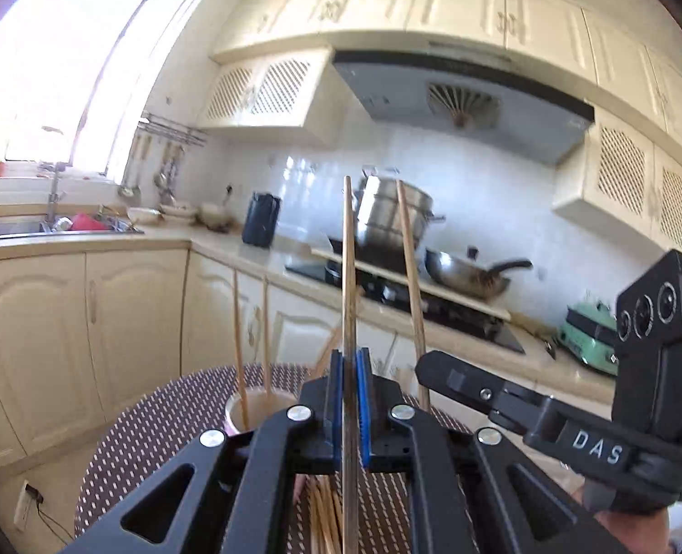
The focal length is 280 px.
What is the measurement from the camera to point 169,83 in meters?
0.96

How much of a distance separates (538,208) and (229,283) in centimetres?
124.2

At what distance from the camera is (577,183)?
656mm

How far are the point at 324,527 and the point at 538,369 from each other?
1.977 feet

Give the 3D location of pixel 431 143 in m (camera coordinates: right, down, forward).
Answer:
(0.397, -0.597, 1.106)

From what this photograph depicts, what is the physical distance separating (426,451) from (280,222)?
1465 millimetres

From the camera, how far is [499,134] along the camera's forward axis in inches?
34.76

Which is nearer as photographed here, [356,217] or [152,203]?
[356,217]

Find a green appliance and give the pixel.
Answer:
[588,333]

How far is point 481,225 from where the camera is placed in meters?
1.06

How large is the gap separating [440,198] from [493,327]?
1.960ft

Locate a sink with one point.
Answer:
[7,228]

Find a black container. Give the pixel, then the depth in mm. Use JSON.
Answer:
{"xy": [260, 219], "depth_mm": 1093}

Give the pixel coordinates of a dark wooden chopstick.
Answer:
(348, 255)

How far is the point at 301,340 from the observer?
0.78m

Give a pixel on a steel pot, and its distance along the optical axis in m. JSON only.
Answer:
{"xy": [390, 219], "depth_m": 0.850}

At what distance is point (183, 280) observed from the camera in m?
0.94

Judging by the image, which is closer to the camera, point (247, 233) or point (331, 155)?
point (247, 233)

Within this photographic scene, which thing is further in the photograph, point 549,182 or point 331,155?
point 331,155

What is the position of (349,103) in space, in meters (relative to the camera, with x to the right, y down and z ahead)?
(0.037, -0.878, 1.219)

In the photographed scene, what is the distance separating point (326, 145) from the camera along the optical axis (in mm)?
1226

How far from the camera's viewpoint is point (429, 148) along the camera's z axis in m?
1.11

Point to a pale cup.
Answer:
(237, 421)
